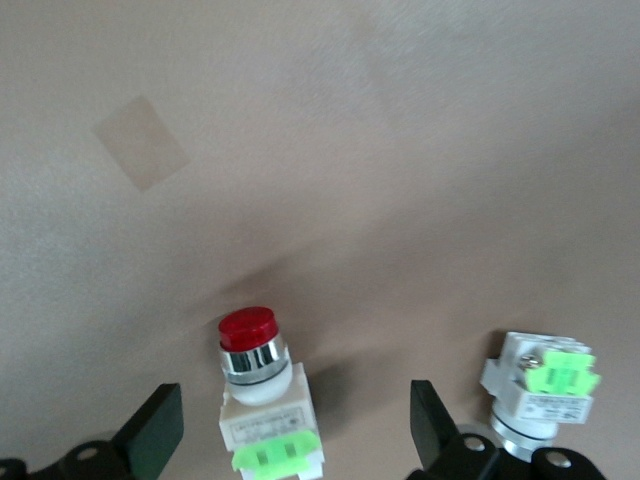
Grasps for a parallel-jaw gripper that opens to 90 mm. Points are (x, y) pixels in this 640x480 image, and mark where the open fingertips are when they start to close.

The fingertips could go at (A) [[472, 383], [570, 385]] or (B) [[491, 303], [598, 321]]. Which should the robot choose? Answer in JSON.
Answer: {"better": "A", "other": "slips"}

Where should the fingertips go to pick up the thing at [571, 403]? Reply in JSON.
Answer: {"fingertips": [[486, 449], [536, 301]]}

